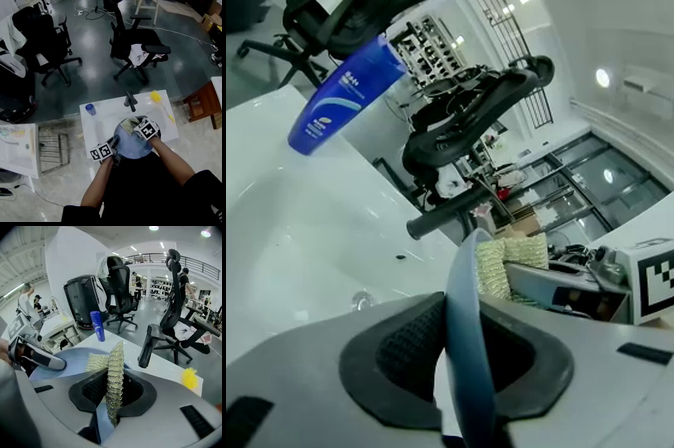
Tell me the distance from the camera to the plate at (466, 365). Measure in m.

0.088

Is pixel (373, 127) at less than 0.8 meters from the camera? (Y/N)

N

If I'm looking through this camera, how far away is pixel (510, 103) in m?

0.600

How far from the camera would you say pixel (533, 241) is in m?

0.200

